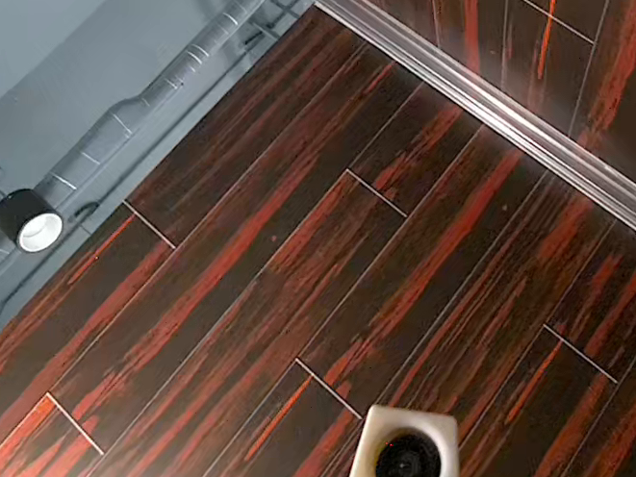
What's farther from the viewpoint: point <546, 51> or point <635, 31>? point <546, 51>
Relative to the camera, is point <260, 153> nearer than point <385, 447>? (yes/no) no
What's the depth to point <198, 139>? 98.1 centimeters
How distant is point <198, 139> from point <260, 153>? 9.7 centimeters
